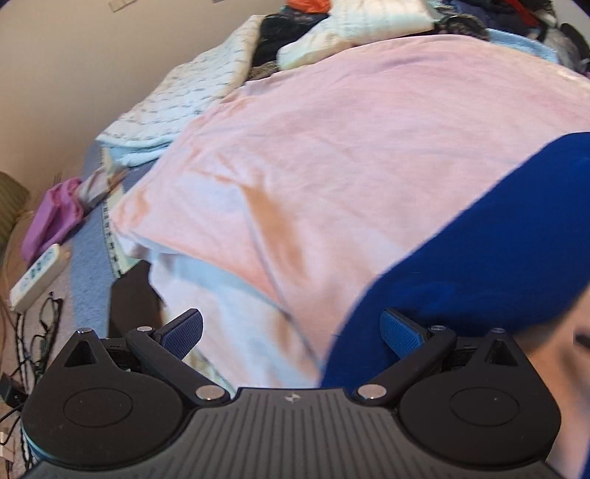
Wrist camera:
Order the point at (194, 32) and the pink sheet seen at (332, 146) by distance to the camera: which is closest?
In this photo, of the point at (194, 32) and the pink sheet seen at (332, 146), the one closer to the camera is the pink sheet seen at (332, 146).
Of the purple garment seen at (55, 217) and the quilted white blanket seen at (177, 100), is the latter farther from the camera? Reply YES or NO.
YES
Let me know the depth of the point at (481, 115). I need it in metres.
The distance between the lens and the point at (481, 115) is 0.255 m.
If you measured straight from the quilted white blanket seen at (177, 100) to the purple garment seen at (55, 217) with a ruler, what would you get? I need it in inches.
The straight-line distance between the quilted white blanket seen at (177, 100) and the purple garment seen at (55, 217) is 16.8 in.
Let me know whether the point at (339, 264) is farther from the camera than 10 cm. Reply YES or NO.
YES
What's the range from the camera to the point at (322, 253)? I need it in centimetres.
Relative to the camera, the point at (322, 253) sits at a depth of 19.4 cm.
